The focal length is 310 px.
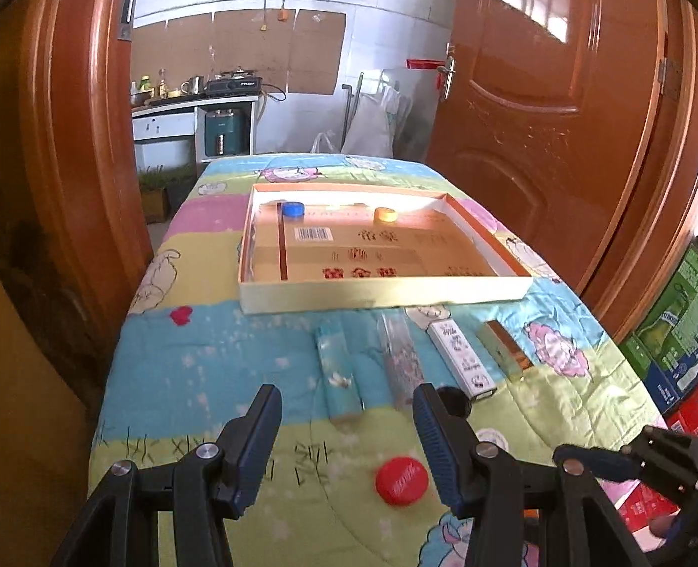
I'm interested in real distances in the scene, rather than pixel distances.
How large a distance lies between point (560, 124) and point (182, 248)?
2.711 feet

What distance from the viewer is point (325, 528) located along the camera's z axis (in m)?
0.124

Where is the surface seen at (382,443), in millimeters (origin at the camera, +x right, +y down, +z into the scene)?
(21, 99, 171)

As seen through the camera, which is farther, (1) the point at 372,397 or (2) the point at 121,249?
(2) the point at 121,249

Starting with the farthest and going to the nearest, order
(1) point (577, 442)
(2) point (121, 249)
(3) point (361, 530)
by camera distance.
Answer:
(2) point (121, 249) > (1) point (577, 442) > (3) point (361, 530)

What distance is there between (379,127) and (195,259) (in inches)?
55.50

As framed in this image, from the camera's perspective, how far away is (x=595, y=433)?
178 millimetres

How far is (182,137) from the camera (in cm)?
158.8

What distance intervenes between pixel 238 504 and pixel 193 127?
5.975 feet

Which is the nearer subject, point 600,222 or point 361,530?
point 361,530

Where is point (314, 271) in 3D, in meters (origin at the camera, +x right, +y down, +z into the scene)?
(-0.034, -0.012, 0.298)

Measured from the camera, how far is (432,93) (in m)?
1.480

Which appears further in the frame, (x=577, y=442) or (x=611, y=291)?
(x=611, y=291)

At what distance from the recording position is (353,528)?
126mm

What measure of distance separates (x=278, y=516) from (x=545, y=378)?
0.783 feet

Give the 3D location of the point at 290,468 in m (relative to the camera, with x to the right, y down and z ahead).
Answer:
(-0.034, 0.105, 0.150)

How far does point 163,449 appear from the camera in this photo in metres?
0.140

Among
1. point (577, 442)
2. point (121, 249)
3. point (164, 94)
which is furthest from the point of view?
point (164, 94)

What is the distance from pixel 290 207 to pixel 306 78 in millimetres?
1937

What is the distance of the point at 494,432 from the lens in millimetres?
170

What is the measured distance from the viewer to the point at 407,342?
221 mm

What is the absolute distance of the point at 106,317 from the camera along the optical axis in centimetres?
19.9

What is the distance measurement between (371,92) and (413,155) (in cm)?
70.4
